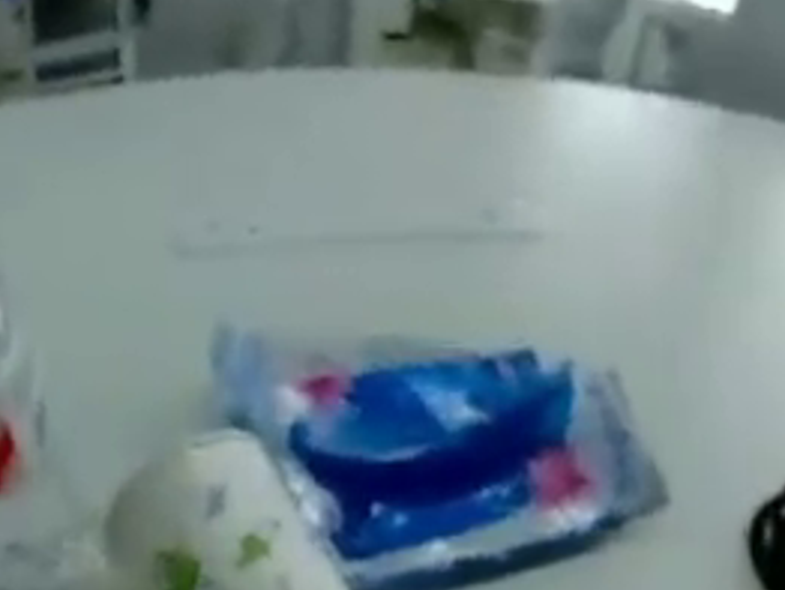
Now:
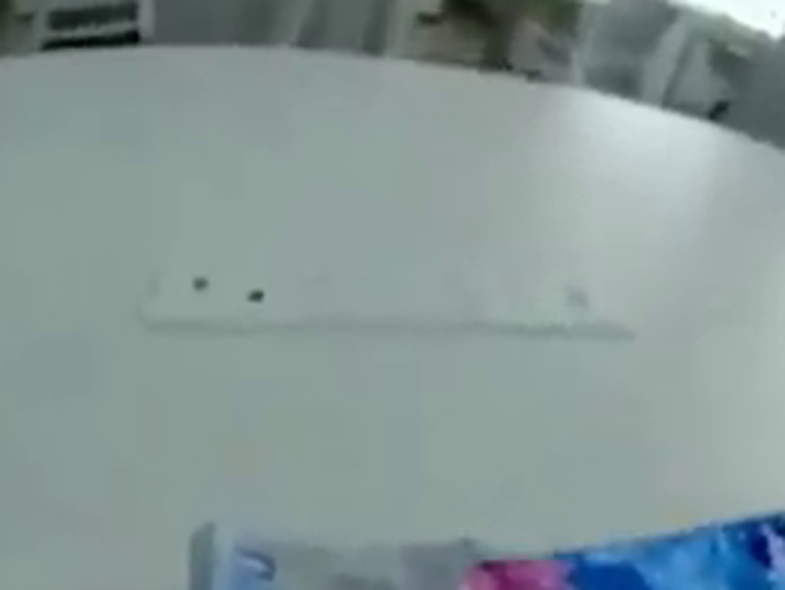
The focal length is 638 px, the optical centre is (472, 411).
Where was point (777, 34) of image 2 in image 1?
[728, 9]
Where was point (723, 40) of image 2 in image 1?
[677, 22]
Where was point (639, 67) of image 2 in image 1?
[599, 57]
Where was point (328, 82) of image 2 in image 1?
[299, 91]
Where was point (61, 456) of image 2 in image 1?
[122, 327]
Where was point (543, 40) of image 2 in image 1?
[507, 45]
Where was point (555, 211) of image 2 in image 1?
[486, 163]
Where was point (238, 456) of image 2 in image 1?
[245, 314]
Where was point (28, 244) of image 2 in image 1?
[78, 217]
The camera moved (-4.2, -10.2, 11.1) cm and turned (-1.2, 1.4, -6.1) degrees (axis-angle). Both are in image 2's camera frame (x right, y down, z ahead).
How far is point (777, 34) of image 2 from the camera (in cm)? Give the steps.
Same point in image 1: (728, 9)
Lens distortion: too large to triangulate
Depth: about 238.0 cm
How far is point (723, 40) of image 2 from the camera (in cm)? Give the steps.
Same point in image 1: (677, 22)
Lens distortion: too large to triangulate
Depth: about 232.6 cm
